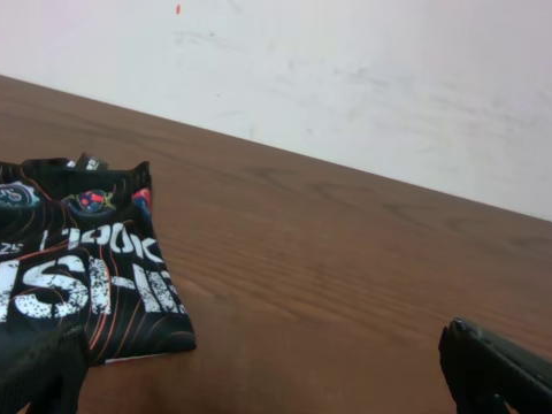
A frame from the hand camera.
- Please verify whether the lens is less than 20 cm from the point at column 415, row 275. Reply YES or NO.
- NO
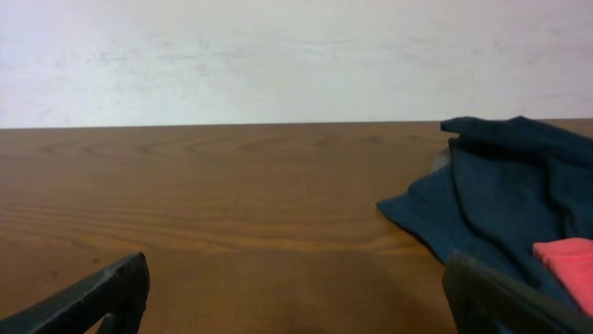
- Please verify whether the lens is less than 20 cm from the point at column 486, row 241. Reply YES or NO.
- NO
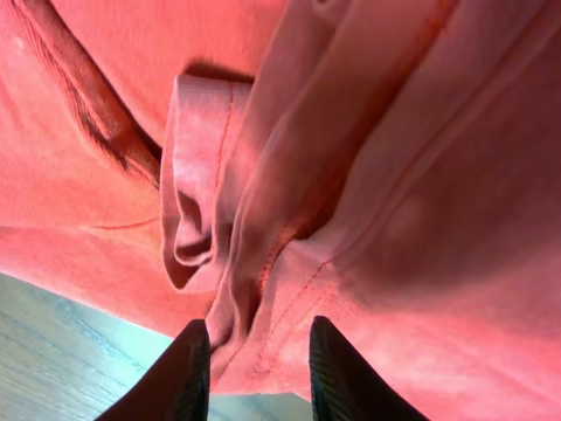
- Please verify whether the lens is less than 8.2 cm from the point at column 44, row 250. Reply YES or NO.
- NO
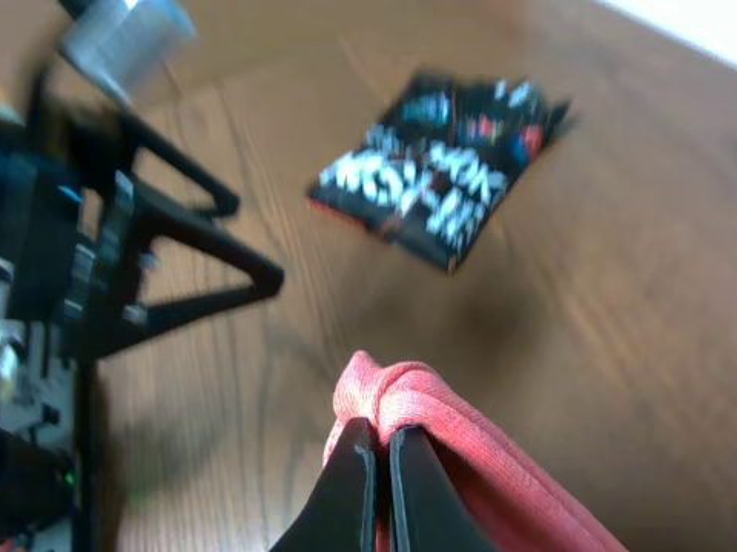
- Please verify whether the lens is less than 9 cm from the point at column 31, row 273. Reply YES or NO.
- NO
